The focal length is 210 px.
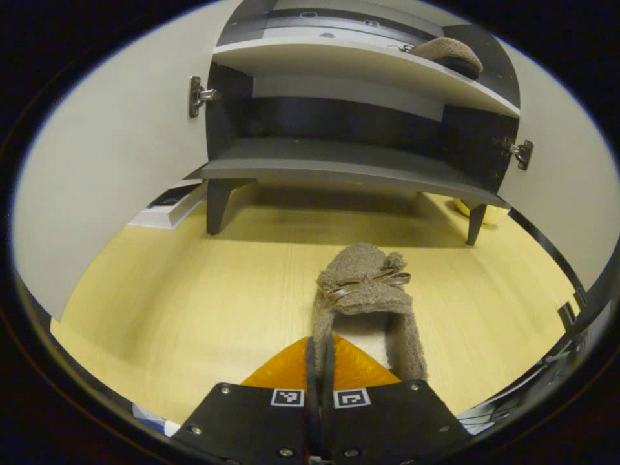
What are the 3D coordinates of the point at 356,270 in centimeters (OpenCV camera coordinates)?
(4.1, 3.8, 17.5)

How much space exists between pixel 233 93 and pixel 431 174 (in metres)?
0.357

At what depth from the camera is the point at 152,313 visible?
0.177m

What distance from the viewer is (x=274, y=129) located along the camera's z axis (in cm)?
42.2

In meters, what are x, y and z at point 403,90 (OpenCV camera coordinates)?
(0.224, -0.398, 0.348)

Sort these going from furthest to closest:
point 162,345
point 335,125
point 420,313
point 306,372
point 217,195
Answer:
1. point 335,125
2. point 217,195
3. point 420,313
4. point 162,345
5. point 306,372

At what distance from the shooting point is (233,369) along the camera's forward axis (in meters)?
0.143

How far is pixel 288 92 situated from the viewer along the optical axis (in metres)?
0.365

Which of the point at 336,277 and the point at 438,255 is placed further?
the point at 438,255

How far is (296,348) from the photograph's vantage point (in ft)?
0.389

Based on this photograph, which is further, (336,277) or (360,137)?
(360,137)

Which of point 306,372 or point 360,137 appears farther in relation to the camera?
point 360,137

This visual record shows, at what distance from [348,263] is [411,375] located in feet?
0.420

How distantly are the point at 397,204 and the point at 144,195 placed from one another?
0.432 m

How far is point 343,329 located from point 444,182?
0.246 meters

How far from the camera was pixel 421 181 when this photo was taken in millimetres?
222

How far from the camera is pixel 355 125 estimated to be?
41.3 centimetres

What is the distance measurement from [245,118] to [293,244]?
0.336 metres

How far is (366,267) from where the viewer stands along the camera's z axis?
0.177m

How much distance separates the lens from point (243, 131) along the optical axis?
0.385 metres

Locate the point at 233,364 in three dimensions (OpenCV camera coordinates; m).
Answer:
(-0.074, 0.141, 0.148)

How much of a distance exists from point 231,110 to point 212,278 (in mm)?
308

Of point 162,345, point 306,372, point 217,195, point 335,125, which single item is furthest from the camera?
point 335,125
